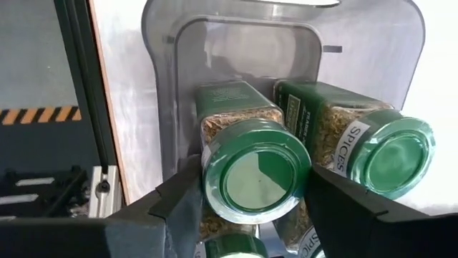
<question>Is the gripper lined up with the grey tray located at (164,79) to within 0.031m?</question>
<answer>no</answer>
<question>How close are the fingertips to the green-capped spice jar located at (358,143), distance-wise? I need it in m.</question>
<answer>around 0.048m</answer>
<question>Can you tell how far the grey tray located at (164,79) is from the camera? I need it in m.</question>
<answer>around 0.184m</answer>
